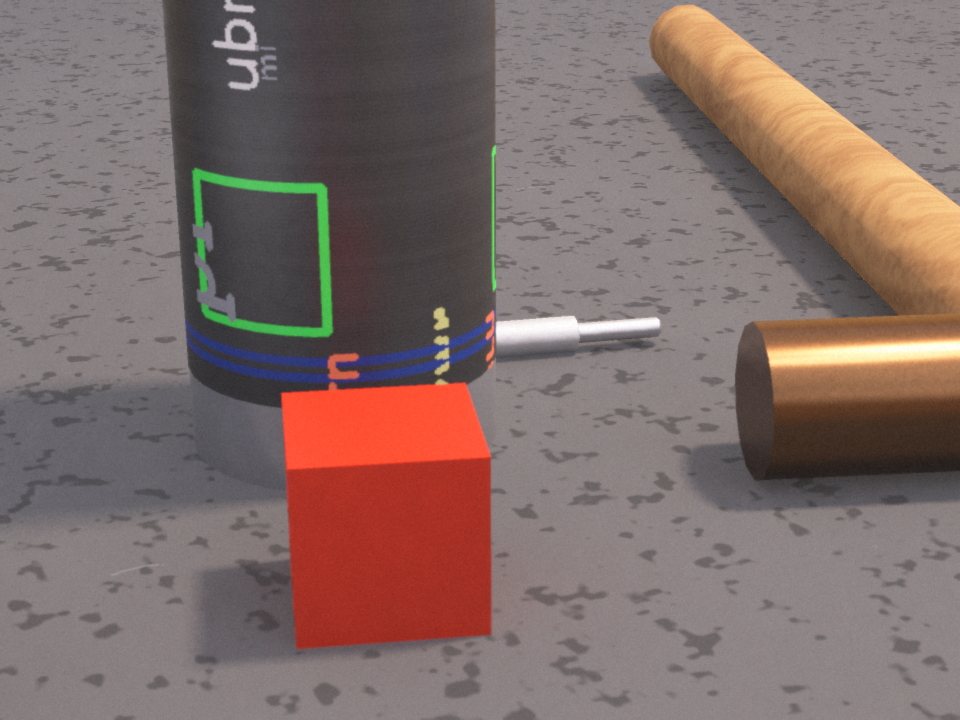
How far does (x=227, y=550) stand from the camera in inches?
10.62

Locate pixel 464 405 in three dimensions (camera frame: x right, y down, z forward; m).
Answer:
(-0.002, 0.007, 0.252)

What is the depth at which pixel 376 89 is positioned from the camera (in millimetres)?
266

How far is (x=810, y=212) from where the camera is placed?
40.7 cm

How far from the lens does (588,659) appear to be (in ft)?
0.782

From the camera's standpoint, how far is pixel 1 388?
0.334m

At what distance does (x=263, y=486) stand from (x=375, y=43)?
0.254 ft

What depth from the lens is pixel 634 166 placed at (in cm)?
49.0

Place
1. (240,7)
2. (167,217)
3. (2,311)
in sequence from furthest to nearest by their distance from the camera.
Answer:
1. (167,217)
2. (2,311)
3. (240,7)

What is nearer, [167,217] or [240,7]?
[240,7]

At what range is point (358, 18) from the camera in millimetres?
261

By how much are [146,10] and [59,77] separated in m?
0.141

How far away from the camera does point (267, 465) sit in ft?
0.950

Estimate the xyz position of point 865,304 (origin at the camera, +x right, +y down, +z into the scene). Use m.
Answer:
(0.084, -0.012, 0.377)

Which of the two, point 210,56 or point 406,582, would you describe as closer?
point 406,582

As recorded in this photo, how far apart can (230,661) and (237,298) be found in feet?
0.219

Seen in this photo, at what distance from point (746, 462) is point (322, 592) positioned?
0.297 feet

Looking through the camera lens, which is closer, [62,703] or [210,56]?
[62,703]

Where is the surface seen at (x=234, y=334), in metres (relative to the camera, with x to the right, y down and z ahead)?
(-0.040, -0.004, 0.284)

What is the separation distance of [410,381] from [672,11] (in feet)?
1.103

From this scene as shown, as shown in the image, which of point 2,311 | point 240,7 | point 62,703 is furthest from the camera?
point 2,311

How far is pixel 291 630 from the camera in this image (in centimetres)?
24.6

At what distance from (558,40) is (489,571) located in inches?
18.02
